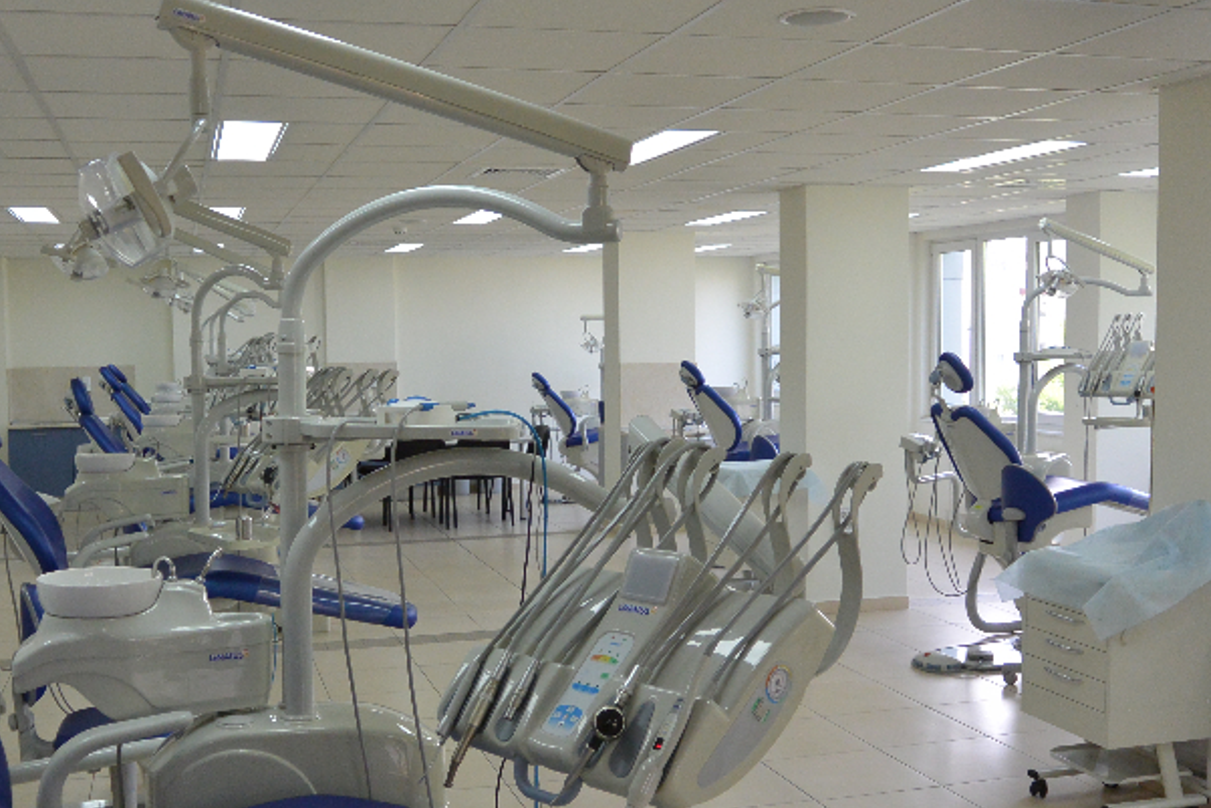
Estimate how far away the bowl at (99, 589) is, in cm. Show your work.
Edges: (35, 583), (163, 583)
Physical size ~ 25.3 cm
Size in pixels = 163 - 35 = 128 px
Focal length ~ 1390 px
Depth = focal length * physical size / size in pixels = 1390 * 25.3 / 128 = 274.7 cm
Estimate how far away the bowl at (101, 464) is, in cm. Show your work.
Edges: (74, 462), (134, 462)
Physical size ~ 24.3 cm
Size in pixels = 134 - 74 = 60 px
Depth = focal length * physical size / size in pixels = 1390 * 24.3 / 60 = 563.0 cm
